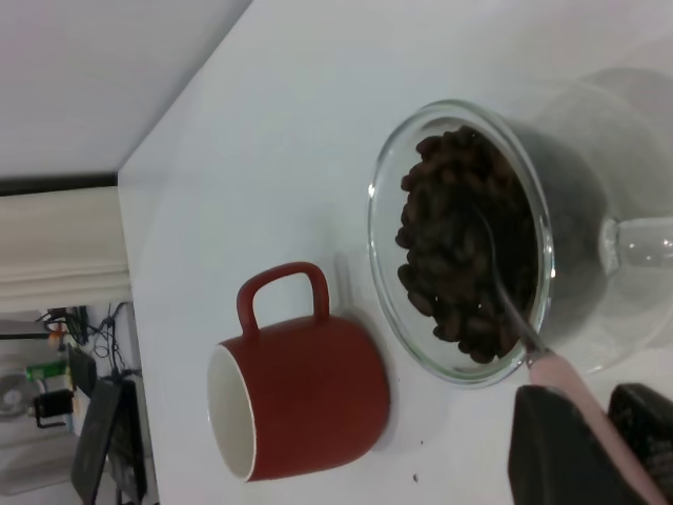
the beans at (462, 254) z distance from camera:
20.9cm
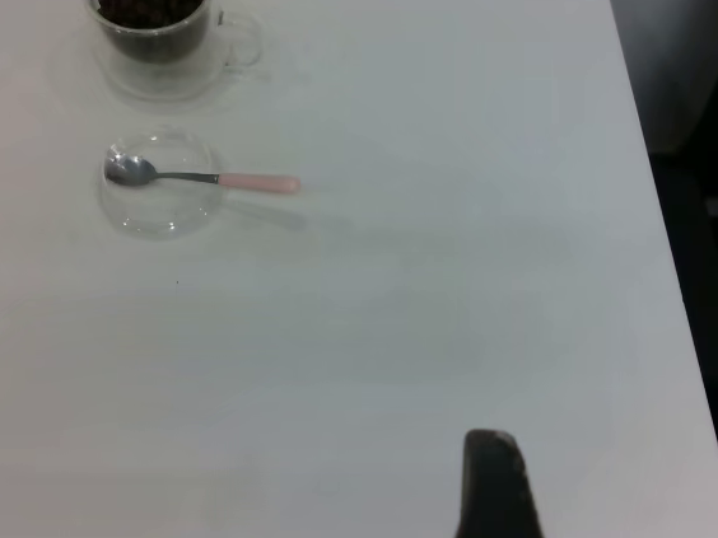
the spot at pixel (691, 17) z distance from camera:
92.0cm
